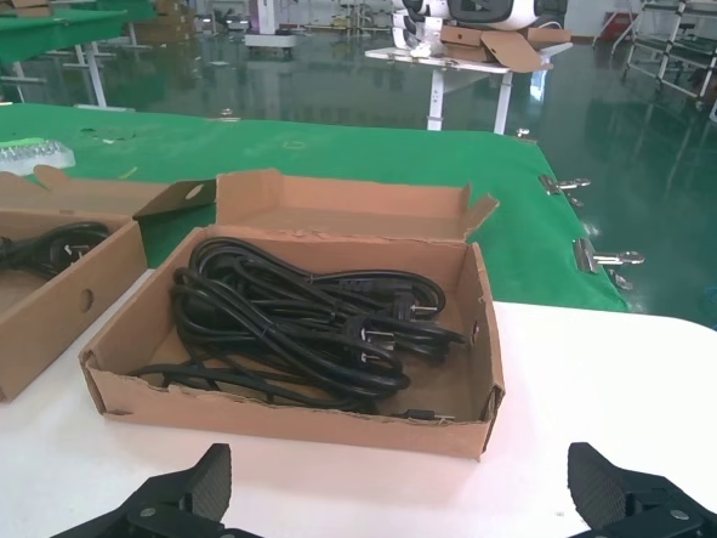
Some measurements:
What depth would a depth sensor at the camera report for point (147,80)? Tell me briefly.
13.4 ft, roughly.

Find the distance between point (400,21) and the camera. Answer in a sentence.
Point (400,21) sits about 5.5 ft away.

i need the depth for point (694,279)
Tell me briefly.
5.5 ft or so.

